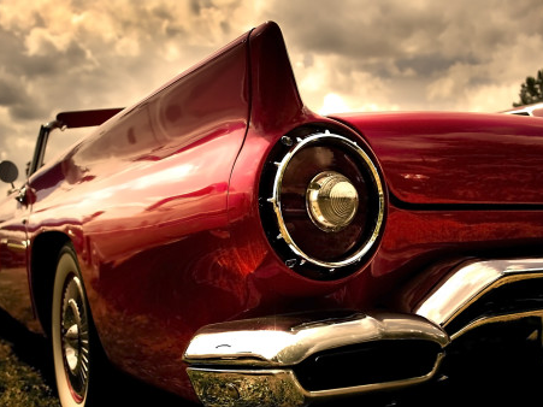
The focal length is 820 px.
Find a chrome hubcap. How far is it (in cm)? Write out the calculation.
Location: (75, 337)
Edges: (71, 275), (78, 401)
Size in pixels = sqrt((78 - 71)^2 + (401 - 275)^2) = 126 px
True size: about 39.7 cm
Distance = focal length * true size / size in pixels = 820 * 39.7 / 126 = 258.4 cm
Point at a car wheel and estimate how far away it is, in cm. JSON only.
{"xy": [72, 338], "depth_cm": 257.9}
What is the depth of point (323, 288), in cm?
172.0
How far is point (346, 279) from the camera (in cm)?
173.6
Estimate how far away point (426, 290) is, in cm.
177.6
